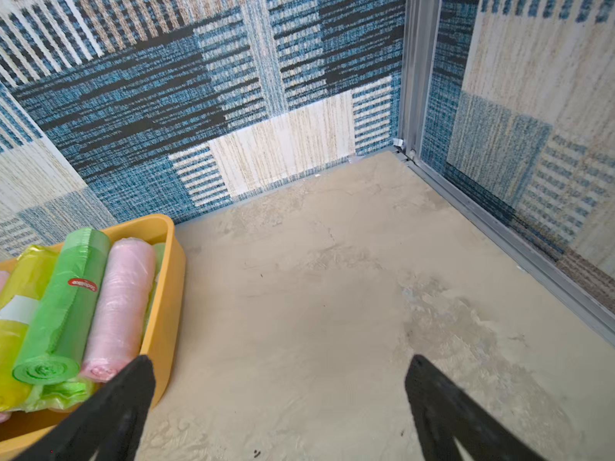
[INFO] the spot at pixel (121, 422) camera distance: 2.9in
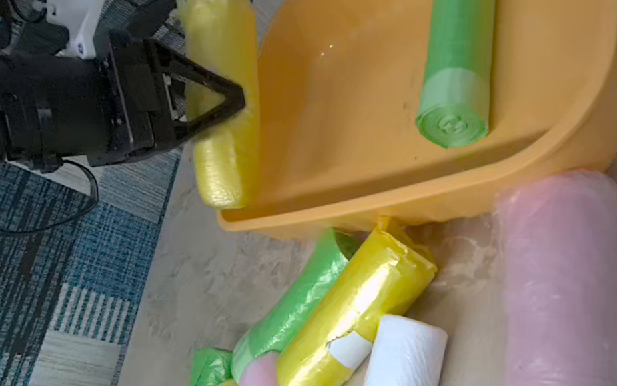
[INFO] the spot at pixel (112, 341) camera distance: 30.4in
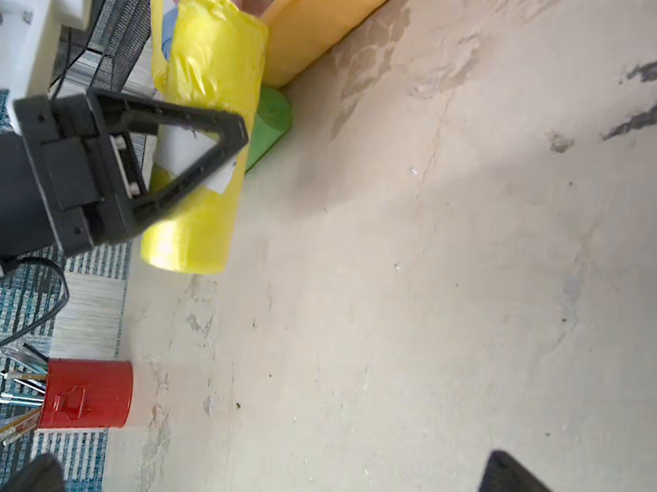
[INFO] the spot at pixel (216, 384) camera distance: 16.0in
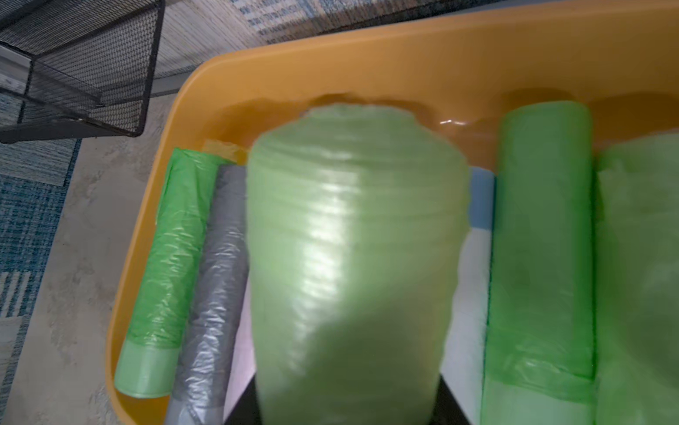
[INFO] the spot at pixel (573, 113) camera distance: 5.3in
